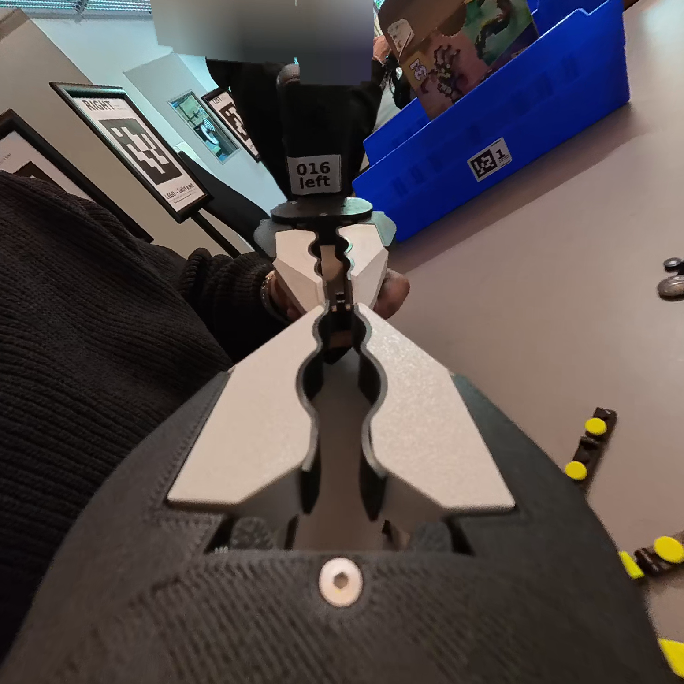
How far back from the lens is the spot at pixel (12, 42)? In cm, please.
300.9 cm.
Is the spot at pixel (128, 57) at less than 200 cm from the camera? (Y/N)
N.
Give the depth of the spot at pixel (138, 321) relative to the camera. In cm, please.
29.1 cm.
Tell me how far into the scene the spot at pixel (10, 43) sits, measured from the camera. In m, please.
3.008 m.
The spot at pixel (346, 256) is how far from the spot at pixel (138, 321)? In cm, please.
20.0 cm.
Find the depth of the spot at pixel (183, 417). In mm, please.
82 mm.
